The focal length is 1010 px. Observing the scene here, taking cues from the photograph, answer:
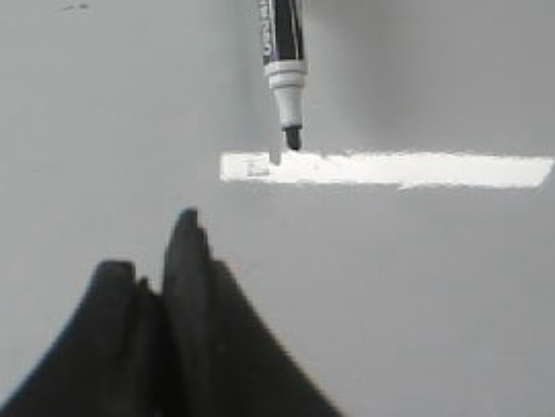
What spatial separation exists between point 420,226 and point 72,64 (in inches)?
5.46

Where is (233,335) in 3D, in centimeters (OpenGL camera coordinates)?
(-0.4, -1.3, -10.2)

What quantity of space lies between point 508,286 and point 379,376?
0.057 m

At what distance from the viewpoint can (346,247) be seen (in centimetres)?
37.0

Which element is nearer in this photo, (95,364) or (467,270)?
(95,364)

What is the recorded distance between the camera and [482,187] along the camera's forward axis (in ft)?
1.236

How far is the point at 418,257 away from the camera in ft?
1.223

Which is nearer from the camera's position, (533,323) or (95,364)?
(95,364)

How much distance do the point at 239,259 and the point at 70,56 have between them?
0.315 ft

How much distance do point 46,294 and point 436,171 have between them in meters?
0.147

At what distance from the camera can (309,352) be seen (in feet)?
1.202

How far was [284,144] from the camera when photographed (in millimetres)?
368

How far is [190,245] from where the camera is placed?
123mm

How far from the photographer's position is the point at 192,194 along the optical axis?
36.4cm

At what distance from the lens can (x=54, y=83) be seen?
0.359m

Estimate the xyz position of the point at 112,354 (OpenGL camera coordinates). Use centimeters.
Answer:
(-1.6, -1.4, -9.9)

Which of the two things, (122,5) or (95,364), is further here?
(122,5)

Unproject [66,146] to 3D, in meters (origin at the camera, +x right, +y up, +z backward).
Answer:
(-0.076, 0.022, -0.358)

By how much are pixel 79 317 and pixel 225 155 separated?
10.17 inches

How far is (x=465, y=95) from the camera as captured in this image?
378 millimetres

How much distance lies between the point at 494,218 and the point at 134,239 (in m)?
0.130
